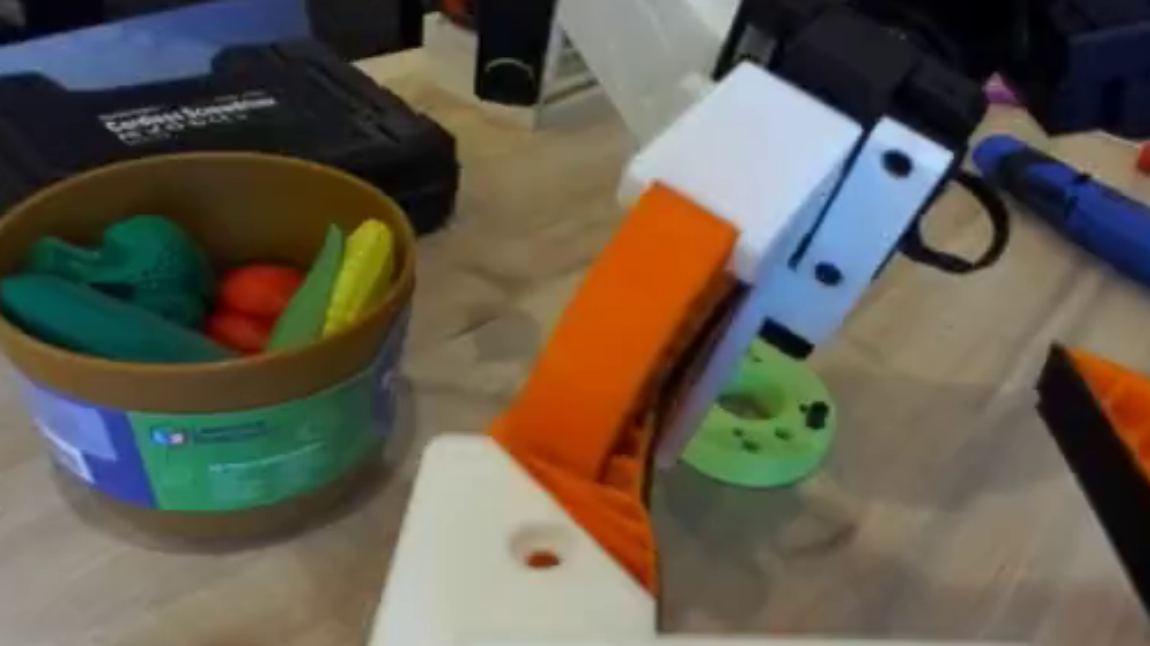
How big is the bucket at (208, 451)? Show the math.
True span ≈ 15.2 cm
Edges: (192, 155), (192, 538)
Span in pixels = 538 - 155 = 383 px
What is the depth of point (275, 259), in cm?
36.8
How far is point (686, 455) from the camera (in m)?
0.38
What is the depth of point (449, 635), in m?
0.10
